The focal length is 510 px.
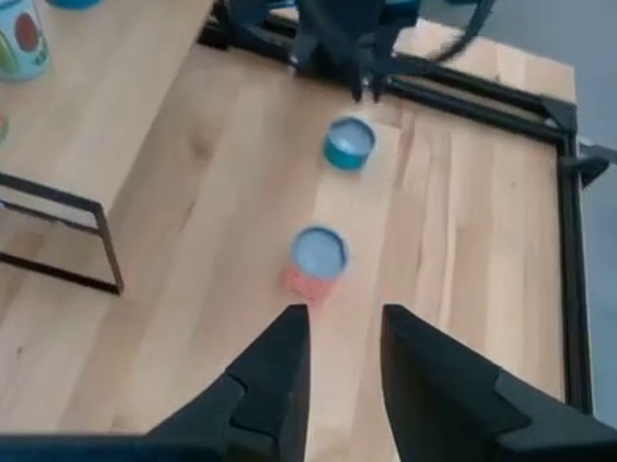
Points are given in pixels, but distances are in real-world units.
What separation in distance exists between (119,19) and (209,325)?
34.0cm

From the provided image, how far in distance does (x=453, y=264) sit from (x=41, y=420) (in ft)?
1.627

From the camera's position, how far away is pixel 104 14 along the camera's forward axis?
53.2cm

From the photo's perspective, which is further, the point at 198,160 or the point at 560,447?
the point at 198,160

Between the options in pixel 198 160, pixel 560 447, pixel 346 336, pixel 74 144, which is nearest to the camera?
pixel 560 447

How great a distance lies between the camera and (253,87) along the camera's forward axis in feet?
2.379

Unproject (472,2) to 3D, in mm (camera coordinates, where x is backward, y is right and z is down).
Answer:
(-332, 105, -146)

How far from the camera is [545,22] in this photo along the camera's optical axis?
2.456 metres

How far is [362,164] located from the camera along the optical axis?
0.687 meters

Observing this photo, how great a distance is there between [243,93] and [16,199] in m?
0.391

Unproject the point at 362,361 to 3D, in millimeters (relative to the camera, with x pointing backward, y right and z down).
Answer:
(-568, 59, 146)

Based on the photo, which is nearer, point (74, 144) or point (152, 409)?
point (74, 144)

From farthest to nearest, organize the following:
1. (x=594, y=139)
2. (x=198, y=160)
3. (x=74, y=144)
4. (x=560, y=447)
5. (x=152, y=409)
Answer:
(x=594, y=139)
(x=198, y=160)
(x=152, y=409)
(x=74, y=144)
(x=560, y=447)

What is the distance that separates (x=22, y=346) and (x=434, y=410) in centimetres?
53.1

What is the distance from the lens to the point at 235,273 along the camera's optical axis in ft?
1.923

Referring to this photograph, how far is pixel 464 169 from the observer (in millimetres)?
735

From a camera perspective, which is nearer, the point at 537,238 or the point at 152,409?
the point at 152,409

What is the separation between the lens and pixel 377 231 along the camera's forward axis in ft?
2.149

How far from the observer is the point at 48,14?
0.516m

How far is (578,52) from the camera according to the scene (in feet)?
7.860

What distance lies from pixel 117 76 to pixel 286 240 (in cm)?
26.1

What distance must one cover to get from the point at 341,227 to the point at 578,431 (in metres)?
0.589

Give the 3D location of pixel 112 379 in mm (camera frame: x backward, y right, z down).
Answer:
(-503, -198, 150)
